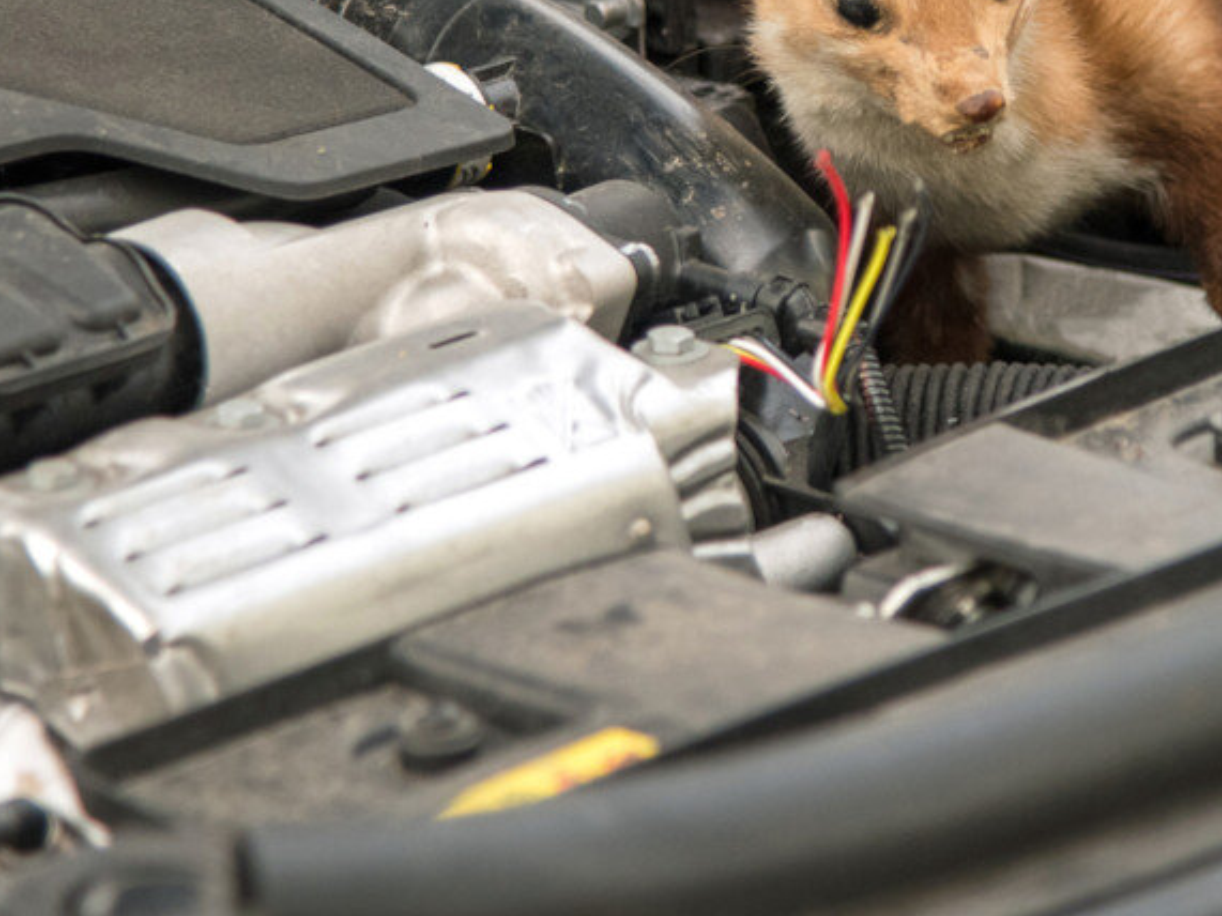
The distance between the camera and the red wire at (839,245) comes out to 39 inches.
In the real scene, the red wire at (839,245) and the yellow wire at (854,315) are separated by 2 inches, point to point.
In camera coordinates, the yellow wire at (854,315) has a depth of 38 inches.
